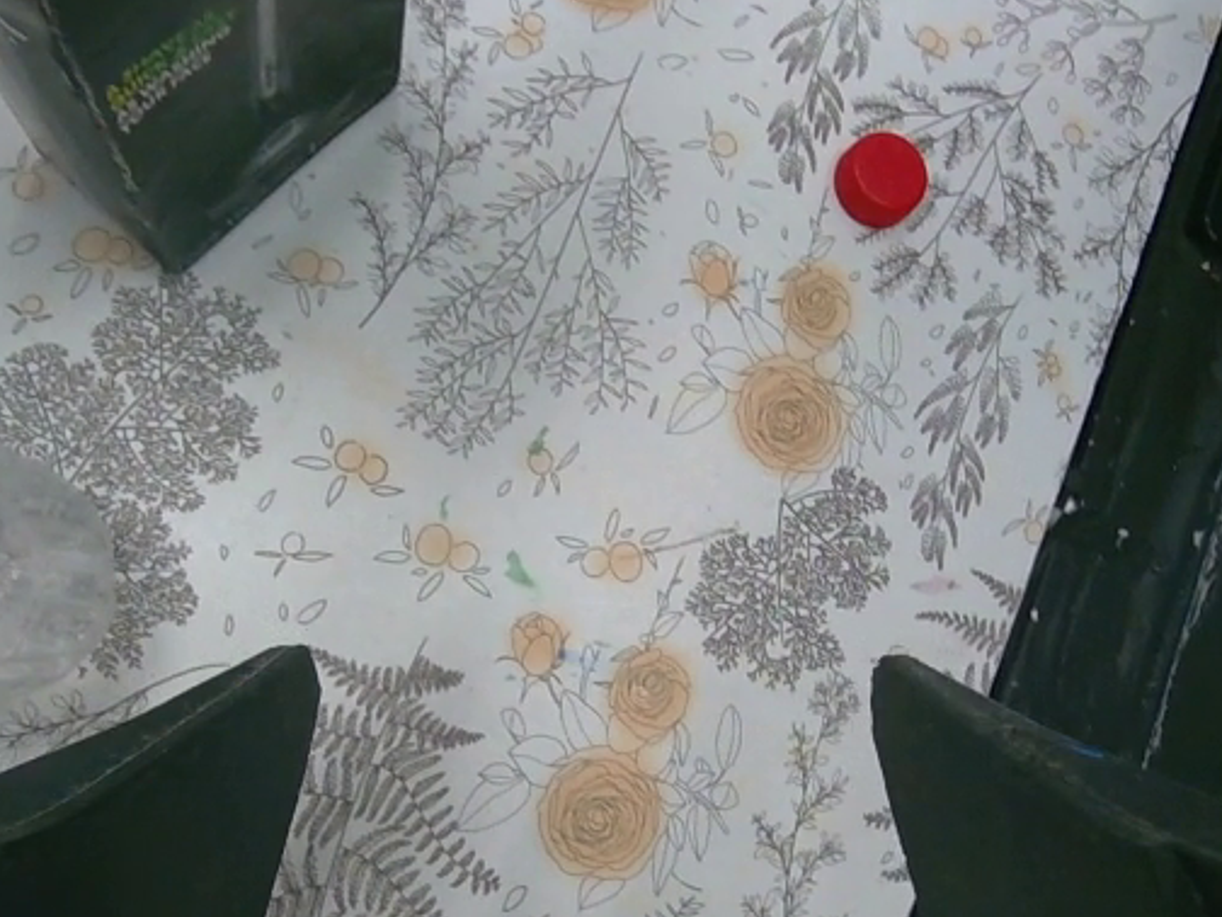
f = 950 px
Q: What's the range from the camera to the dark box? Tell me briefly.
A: About 21.1 centimeters.
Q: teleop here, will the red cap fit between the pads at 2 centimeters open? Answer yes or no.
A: No.
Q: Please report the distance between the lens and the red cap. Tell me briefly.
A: About 33.3 centimeters.
